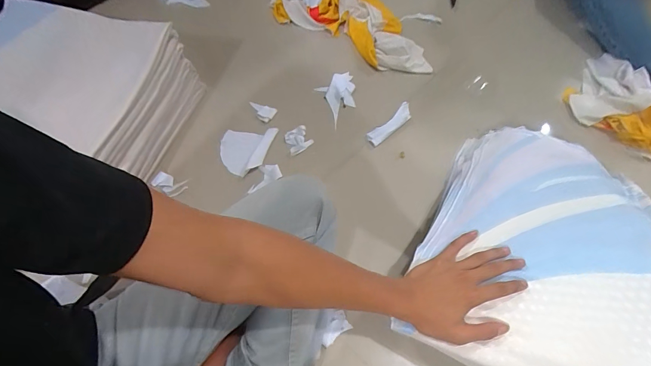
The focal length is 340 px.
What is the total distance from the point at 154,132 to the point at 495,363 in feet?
2.689

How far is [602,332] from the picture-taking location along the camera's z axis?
42.7 centimetres

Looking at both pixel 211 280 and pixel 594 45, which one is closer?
pixel 211 280

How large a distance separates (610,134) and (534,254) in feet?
1.575

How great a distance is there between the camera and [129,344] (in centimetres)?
44.0

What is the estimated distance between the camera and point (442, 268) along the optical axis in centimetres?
46.0

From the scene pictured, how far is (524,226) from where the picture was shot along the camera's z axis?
0.501m

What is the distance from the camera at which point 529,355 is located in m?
0.417

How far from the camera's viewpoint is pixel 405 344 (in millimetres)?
552

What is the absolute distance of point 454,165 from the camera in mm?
688

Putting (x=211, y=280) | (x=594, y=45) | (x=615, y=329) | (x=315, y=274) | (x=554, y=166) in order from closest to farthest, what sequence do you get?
(x=211, y=280), (x=315, y=274), (x=615, y=329), (x=554, y=166), (x=594, y=45)

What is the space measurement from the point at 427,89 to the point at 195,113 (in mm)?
687

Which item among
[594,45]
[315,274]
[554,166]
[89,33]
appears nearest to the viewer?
[315,274]

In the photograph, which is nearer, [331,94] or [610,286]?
[610,286]

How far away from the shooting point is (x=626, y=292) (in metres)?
0.453

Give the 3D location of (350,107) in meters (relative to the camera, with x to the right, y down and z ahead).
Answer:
(0.060, -0.176, 0.802)

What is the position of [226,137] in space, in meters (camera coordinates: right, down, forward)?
(-0.212, -0.097, 0.744)

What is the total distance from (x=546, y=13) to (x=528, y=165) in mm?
698

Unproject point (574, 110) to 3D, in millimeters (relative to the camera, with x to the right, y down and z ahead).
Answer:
(576, -167, 785)

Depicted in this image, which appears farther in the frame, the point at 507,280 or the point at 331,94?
the point at 331,94

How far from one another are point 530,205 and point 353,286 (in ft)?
1.045

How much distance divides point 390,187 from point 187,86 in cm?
50.7

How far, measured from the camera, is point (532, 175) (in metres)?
0.538
